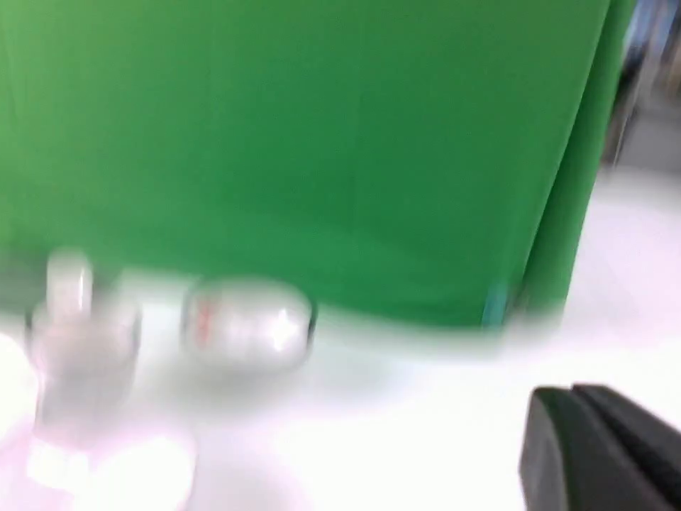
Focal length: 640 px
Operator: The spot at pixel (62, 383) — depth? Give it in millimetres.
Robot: Approx. 449mm.
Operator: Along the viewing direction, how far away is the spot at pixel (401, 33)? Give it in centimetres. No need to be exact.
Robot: Approx. 52cm.
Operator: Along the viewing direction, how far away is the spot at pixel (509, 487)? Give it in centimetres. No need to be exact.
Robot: Approx. 46cm.
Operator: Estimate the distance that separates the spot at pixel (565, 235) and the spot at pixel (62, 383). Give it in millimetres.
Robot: Approx. 467mm.
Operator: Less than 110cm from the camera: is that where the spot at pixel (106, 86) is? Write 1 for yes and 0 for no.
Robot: 1
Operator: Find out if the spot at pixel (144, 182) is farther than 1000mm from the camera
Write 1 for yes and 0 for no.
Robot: 0
